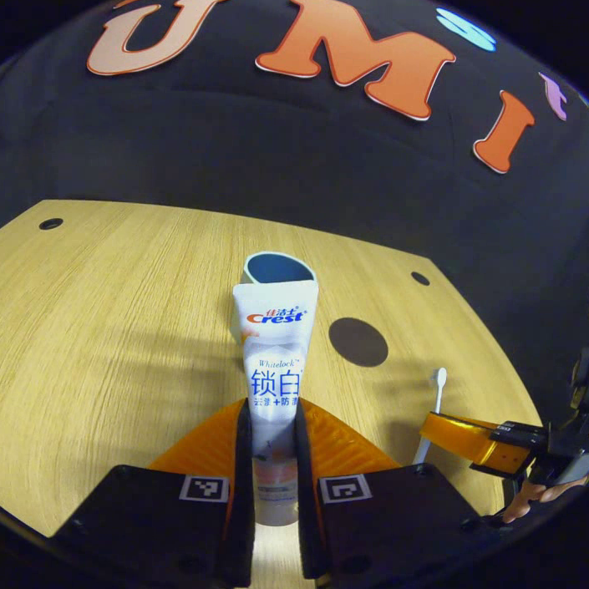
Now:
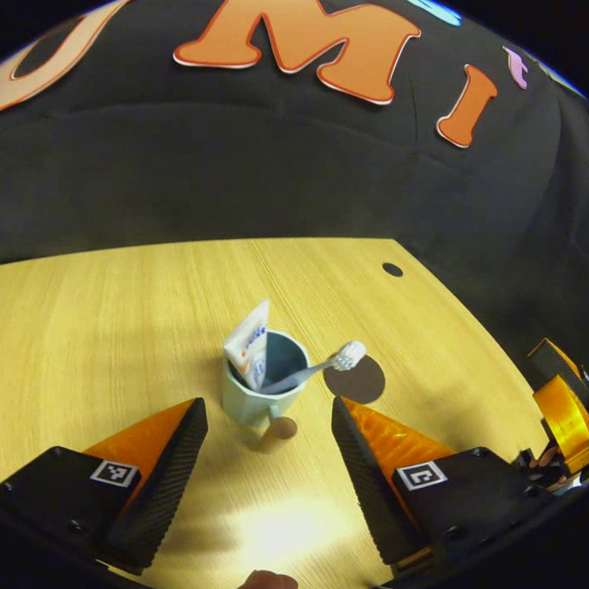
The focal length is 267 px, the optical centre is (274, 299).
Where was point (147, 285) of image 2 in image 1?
[196, 235]
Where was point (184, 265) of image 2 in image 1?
[233, 230]
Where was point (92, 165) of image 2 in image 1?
[181, 132]
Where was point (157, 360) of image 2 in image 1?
[184, 283]
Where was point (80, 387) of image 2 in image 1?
[108, 285]
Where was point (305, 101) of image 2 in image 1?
[354, 110]
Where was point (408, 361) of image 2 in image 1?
[414, 345]
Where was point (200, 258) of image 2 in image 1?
[248, 228]
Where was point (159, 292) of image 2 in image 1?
[206, 242]
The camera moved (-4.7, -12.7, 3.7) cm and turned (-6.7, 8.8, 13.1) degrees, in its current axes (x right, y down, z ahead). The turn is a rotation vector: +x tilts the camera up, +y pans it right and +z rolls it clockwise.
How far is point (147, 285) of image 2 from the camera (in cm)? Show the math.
Same point in image 1: (196, 235)
Lens distortion: too large to triangulate
Depth ~ 42.5 cm
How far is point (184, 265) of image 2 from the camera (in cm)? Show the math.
Same point in image 1: (233, 230)
Lens distortion: too large to triangulate
Depth ~ 48.0 cm
